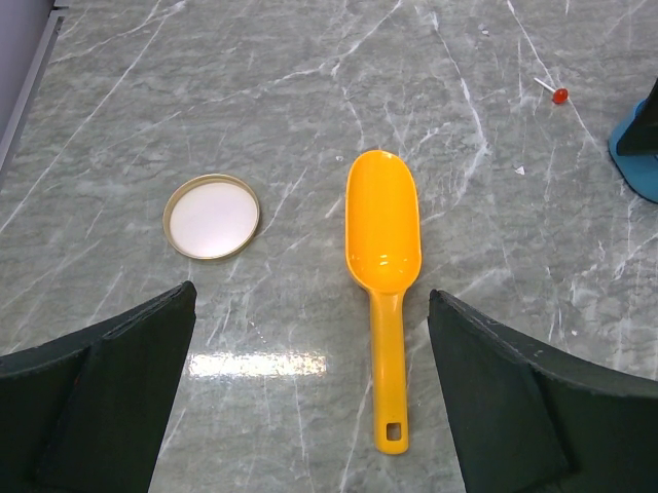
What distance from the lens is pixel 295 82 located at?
0.435 meters

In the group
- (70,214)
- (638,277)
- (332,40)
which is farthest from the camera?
(332,40)

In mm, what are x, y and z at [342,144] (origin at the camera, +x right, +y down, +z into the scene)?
(15, -105, 402)

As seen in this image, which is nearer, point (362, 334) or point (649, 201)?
point (362, 334)

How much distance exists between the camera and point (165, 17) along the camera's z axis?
0.477 metres

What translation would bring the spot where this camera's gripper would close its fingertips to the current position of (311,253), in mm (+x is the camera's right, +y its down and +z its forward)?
(-9, -14, 205)

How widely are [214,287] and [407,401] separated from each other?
0.182 m

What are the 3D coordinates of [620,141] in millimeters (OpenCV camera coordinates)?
(267, -99, 363)

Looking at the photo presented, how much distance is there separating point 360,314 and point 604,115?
340 millimetres

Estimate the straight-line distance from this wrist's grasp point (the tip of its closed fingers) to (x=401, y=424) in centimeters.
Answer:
17.3

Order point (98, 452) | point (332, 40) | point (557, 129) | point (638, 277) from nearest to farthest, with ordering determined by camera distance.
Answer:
1. point (98, 452)
2. point (638, 277)
3. point (557, 129)
4. point (332, 40)

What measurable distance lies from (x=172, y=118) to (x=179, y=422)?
0.294 m

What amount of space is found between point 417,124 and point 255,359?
0.279 m

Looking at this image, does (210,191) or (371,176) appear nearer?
(371,176)

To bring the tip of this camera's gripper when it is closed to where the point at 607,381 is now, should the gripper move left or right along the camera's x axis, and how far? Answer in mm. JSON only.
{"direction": "right", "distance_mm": 55}

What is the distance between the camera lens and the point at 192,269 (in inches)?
13.70

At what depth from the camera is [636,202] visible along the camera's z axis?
37.7 cm

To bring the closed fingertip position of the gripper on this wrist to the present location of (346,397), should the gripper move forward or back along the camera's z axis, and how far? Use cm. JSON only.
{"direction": "forward", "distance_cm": 15.7}

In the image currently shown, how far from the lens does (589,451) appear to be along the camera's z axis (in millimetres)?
60

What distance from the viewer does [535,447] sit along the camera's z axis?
0.074 meters

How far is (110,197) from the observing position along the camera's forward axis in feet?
1.236

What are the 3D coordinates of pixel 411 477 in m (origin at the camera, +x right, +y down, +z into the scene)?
(0.060, 0.163, 0.285)

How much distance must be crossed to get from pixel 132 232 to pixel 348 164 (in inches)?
8.26

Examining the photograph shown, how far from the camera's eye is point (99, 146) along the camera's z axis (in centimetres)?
40.1

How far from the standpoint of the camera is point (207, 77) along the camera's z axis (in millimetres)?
438

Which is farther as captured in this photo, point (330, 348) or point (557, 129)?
point (557, 129)

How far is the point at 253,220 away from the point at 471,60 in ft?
1.011
